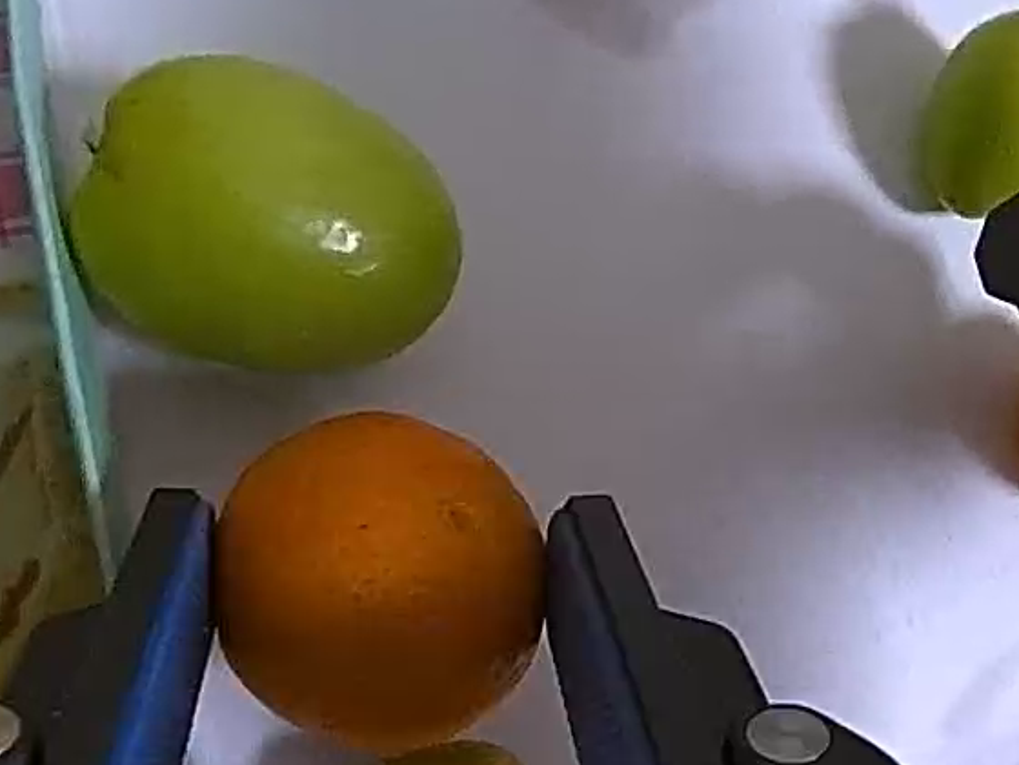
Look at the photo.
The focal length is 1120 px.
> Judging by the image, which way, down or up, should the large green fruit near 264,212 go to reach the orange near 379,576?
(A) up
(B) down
B
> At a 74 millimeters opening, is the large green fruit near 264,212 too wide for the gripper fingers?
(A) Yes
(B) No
B
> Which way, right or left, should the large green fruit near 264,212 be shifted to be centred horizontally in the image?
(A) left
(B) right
B
